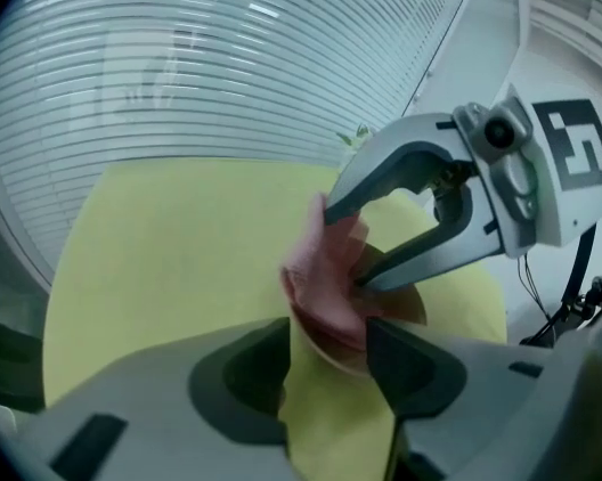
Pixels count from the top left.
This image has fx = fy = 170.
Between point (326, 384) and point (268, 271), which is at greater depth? Point (268, 271)
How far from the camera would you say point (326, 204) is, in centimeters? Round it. 12 cm
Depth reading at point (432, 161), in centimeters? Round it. 9 cm
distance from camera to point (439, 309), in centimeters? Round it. 20 cm
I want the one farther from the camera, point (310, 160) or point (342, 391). Point (310, 160)
